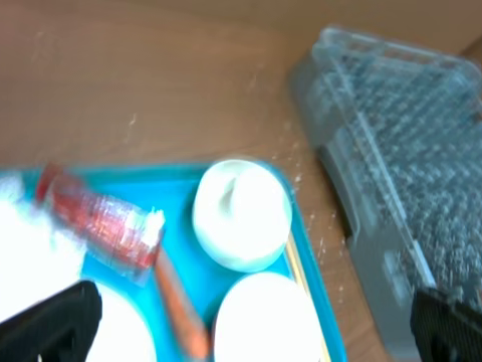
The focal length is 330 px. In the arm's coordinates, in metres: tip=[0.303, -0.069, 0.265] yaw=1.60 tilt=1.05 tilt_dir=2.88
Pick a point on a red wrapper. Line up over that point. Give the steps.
Red wrapper: at (121, 229)
Going straight down, the gripper lands at: (130, 344)
Gap right in the image ≈ -0.029 m
Gap up in the image ≈ 0.107 m
Image right, in the arm's axes = (cos(yaw), sin(yaw)) = (cos(1.60), sin(1.60)) = (-0.029, 1.000)
Image up, in the arm's axes = (-sin(yaw), cos(yaw)) = (-1.000, -0.029)
Move = gap right × image right + gap up × image up = -0.029 × (-0.029, 1.000) + 0.107 × (-1.000, -0.029) = (-0.106, -0.032) m
Target = tip + move = (0.303, -0.069) + (-0.106, -0.032) = (0.197, -0.101) m
Length of the move = √((-0.106)² + (-0.032)²) = 0.111 m
Lined up before moving (within 0.02 m)? 0.111 ≥ 0.02, so no
